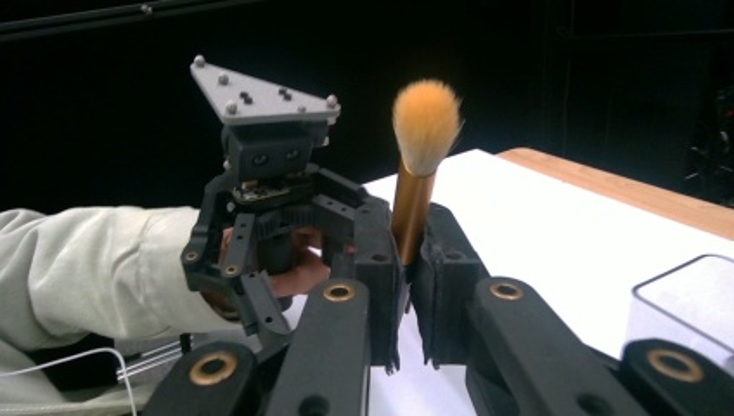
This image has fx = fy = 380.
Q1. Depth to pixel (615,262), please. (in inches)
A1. 14.1 in

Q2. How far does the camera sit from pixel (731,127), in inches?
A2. 57.8 in

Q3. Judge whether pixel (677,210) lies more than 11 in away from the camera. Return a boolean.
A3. True

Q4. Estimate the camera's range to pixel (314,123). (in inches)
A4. 8.9 in

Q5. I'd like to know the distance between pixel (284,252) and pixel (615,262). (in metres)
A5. 0.313 m

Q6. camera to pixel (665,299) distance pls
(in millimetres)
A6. 193 mm

